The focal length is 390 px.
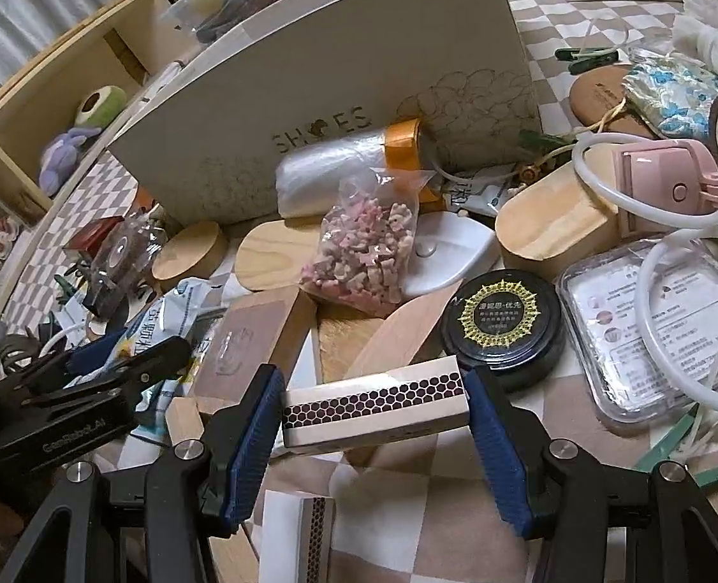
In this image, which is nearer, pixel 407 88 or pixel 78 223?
pixel 407 88

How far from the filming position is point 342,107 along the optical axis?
0.196 m

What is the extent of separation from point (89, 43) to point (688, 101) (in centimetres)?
134.5

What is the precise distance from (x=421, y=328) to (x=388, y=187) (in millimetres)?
66

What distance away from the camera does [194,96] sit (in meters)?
0.205

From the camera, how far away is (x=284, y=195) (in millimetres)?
212

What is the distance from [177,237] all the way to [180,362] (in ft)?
0.454

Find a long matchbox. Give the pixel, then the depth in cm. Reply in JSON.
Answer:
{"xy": [373, 402], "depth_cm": 11.1}

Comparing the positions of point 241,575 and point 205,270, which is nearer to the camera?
point 241,575

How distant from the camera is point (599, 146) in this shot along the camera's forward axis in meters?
0.156

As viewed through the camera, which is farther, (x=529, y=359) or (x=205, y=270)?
(x=205, y=270)

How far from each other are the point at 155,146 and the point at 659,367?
31.9cm

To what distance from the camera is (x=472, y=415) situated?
0.343ft

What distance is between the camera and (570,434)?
11.6 centimetres

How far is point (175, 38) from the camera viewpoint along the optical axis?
943mm

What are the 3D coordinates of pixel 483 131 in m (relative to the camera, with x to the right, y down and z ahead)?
(0.065, -0.084, 0.187)

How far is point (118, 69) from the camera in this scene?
0.970 m

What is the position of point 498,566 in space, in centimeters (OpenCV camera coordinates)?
(4.4, 9.2, 10.1)
